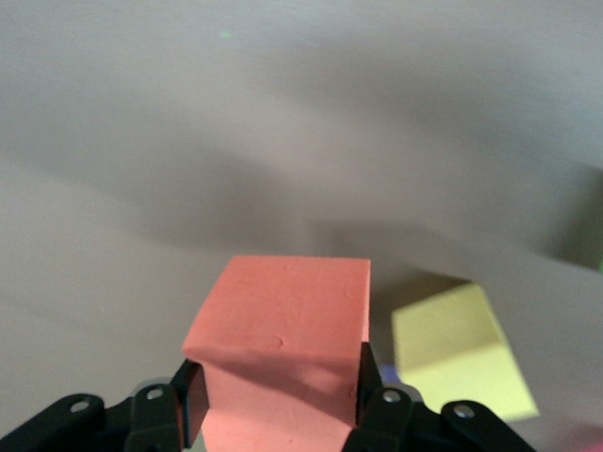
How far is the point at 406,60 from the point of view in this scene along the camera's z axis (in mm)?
205

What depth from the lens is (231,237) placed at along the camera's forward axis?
0.887ft

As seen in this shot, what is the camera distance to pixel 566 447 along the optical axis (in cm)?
32.4

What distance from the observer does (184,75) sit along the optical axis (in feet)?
0.733

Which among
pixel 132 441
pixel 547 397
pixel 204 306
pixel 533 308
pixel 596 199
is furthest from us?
pixel 547 397

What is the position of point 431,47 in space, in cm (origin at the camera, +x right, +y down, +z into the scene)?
(6.8, -9.4, 20.1)

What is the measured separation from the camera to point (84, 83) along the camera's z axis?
0.233 meters

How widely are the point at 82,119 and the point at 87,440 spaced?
0.672 feet

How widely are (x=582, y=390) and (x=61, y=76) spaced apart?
42.7cm

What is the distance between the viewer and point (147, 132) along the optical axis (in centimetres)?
24.2

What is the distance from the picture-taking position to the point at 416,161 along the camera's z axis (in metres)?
0.229

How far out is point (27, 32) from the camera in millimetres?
224

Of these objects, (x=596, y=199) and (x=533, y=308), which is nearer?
(x=596, y=199)

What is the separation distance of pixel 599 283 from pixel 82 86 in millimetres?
352

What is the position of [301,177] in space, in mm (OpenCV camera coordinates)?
(0, -31, 243)

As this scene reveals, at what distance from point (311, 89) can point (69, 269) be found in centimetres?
23.4

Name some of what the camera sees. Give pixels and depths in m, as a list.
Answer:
- orange block (280,356): 0.125 m

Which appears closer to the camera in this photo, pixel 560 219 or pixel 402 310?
pixel 560 219
